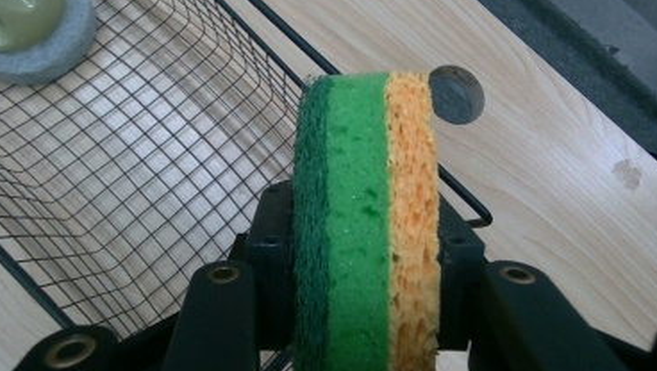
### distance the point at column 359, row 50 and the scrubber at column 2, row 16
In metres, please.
Around 0.22 m

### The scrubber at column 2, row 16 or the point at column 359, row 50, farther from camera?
The point at column 359, row 50

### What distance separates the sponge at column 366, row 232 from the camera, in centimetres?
Around 7 cm

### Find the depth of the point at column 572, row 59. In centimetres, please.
Around 113 cm

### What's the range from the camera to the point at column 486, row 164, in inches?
Around 11 in

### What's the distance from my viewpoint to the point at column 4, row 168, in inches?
Around 8 in

